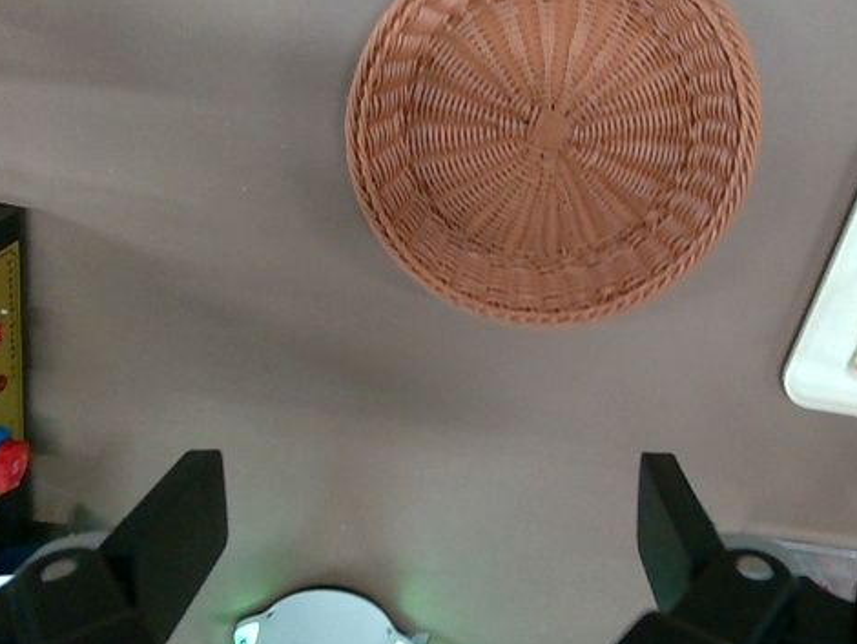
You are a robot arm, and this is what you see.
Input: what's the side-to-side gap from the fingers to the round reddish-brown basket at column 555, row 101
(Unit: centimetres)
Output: right 6.3
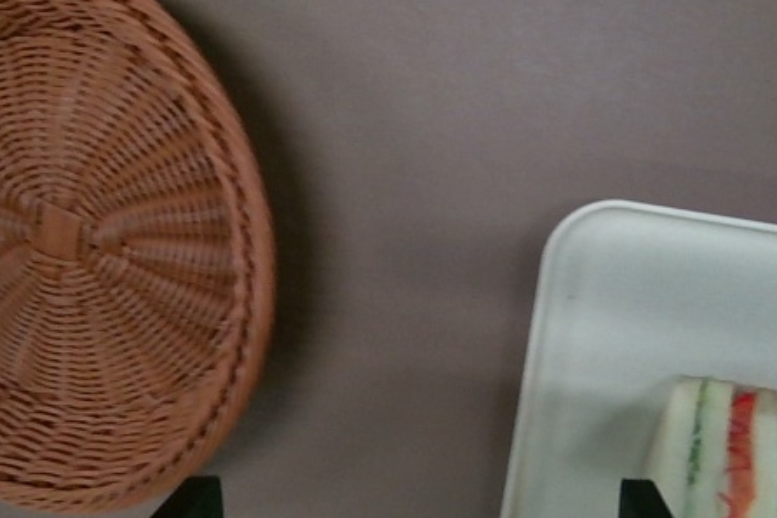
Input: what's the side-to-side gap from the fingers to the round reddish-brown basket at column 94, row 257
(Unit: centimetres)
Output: left 19.6
